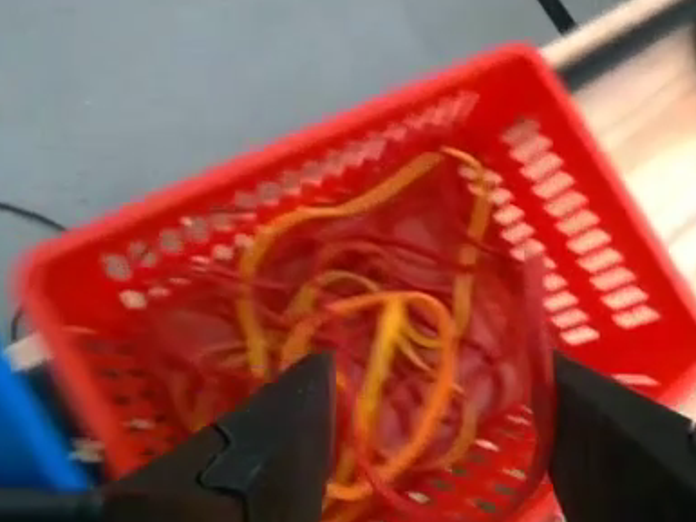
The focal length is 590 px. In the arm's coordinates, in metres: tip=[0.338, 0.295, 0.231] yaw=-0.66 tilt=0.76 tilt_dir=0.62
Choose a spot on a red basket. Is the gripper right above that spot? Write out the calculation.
Red basket: pixel (490, 109)
Where the gripper would land: (355, 429)
Error right in the picture ~ 0.036 m
Error up in the picture ~ 0.097 m
Picture right, in the arm's axes = (cos(yaw), sin(yaw)) = (cos(-0.66), sin(-0.66)) = (0.790, -0.613)
Picture up, in the arm's axes = (-sin(yaw), cos(yaw)) = (0.613, 0.790)
Move = error right * picture right + error up * picture up = 0.036 * (0.790, -0.613) + 0.097 * (0.613, 0.790) = (0.088, 0.055) m
Target = tip + move = (0.338, 0.295) + (0.088, 0.055) = (0.426, 0.350) m
Distance to move = sqrt(0.088**2 + 0.055**2) = 0.104 m
Lined up (within 0.02 m)? 0.104 >= 0.02, so no
